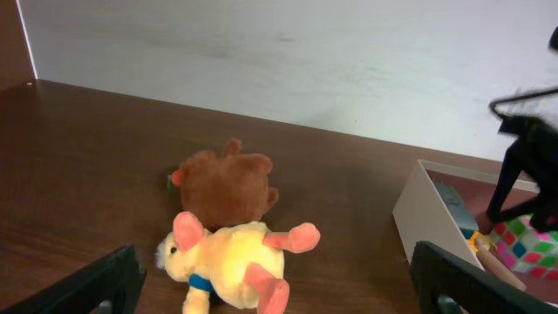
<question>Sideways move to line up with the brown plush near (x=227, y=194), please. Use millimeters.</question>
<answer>About 52 mm left, I think.</answer>
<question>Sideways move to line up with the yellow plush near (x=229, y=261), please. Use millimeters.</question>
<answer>About 38 mm left, I think.</answer>
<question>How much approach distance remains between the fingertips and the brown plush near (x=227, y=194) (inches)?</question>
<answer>6.8 in or so.</answer>
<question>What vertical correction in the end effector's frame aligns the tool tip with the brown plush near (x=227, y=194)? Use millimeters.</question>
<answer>It's 90 mm down in the gripper's frame.</answer>
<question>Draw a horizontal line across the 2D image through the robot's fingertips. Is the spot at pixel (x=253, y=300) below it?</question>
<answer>Yes.</answer>
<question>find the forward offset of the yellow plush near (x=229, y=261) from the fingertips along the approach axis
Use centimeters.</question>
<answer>9.1 cm forward.</answer>
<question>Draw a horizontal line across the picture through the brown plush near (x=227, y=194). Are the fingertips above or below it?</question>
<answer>In the picture, the fingertips are below the brown plush near (x=227, y=194).</answer>
